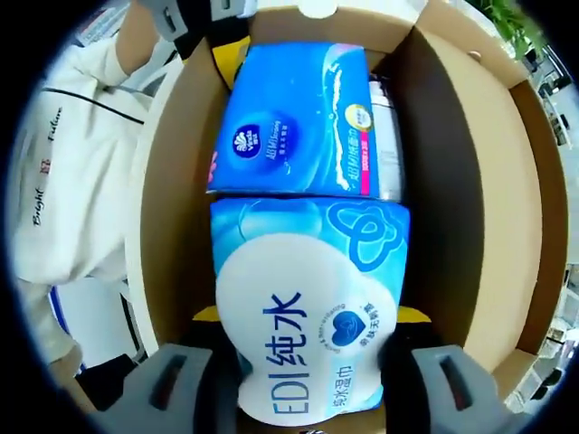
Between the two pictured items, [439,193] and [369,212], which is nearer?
[369,212]

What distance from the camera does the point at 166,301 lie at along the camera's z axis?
0.07m

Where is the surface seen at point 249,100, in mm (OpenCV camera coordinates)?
(-33, -72, 95)

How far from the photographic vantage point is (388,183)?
0.12 m

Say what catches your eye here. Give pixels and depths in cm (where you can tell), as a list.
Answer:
- tissue pack [294,117]: 9.4 cm
- wipes pack [308,271]: 6.3 cm
- box wall [452,181]: 8.5 cm
- white sleeve [93,63]

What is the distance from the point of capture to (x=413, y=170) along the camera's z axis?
4.79 inches

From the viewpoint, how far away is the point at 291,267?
0.06m

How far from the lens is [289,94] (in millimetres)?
95

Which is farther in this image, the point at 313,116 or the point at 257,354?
the point at 313,116

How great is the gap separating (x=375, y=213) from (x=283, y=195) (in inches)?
1.82

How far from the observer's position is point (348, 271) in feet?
0.21

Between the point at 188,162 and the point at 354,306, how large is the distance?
0.10 meters

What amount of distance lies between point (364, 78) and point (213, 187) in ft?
0.39

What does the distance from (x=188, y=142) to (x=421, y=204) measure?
0.497 feet

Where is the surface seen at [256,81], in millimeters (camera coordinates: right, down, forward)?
(-30, -89, 96)

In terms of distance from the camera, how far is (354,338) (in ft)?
0.20

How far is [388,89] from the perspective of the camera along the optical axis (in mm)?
127
